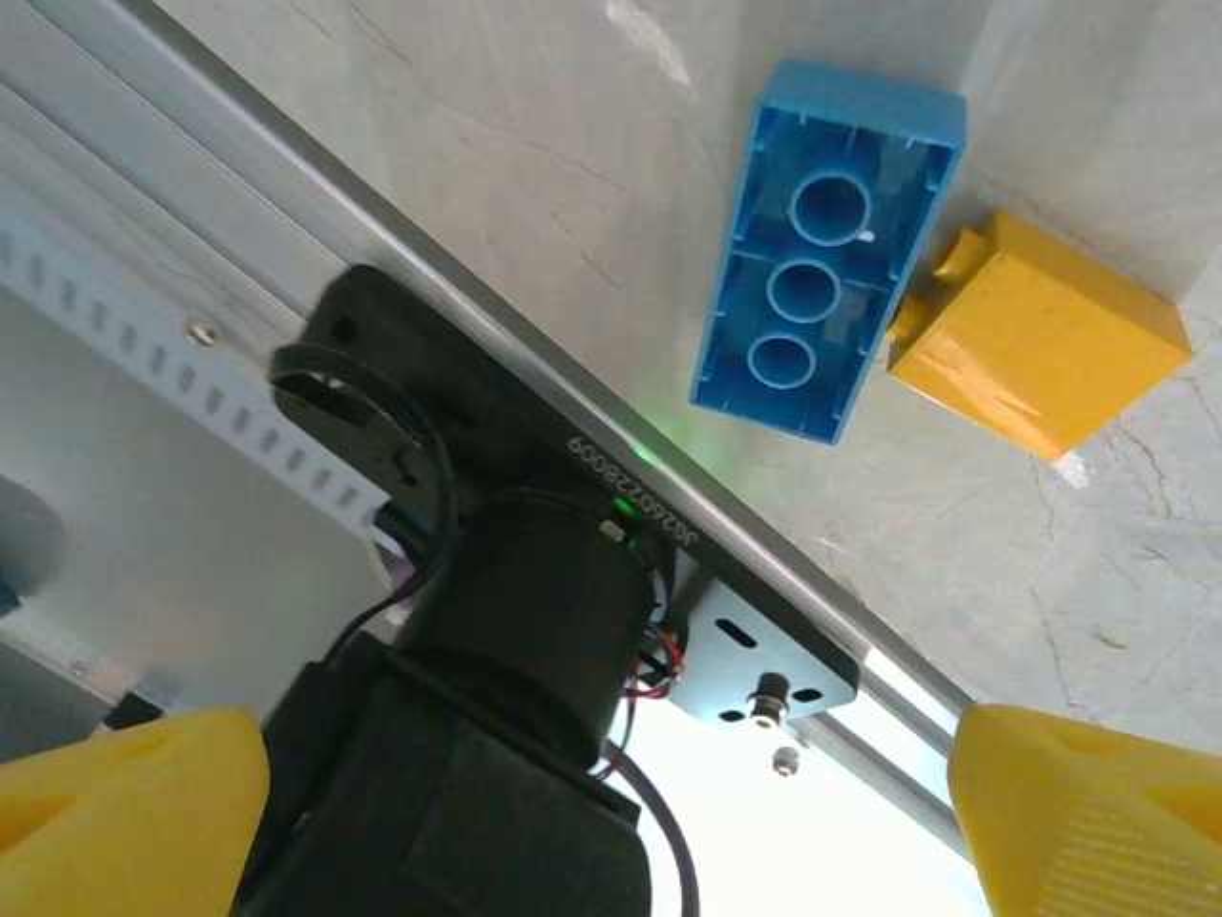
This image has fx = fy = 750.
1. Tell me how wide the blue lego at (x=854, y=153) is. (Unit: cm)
About 3.0cm.
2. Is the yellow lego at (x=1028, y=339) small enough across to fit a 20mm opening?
No.
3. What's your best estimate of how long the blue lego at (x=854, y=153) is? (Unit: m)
Maybe 0.065m.
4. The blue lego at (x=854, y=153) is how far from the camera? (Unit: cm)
Somewhere near 11.6cm.
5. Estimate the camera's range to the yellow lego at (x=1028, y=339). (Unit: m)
It's 0.132m away.
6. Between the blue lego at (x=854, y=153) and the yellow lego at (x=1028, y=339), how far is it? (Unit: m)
roughly 0.048m
